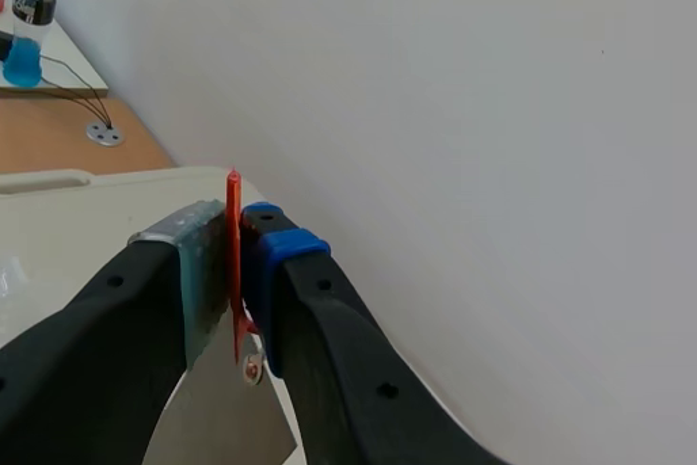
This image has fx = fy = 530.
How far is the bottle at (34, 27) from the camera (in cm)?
92.0
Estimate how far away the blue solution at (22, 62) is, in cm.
98.3
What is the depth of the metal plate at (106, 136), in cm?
100.4
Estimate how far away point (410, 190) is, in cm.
72.1
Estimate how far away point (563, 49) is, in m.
0.567
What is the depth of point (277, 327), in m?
0.103
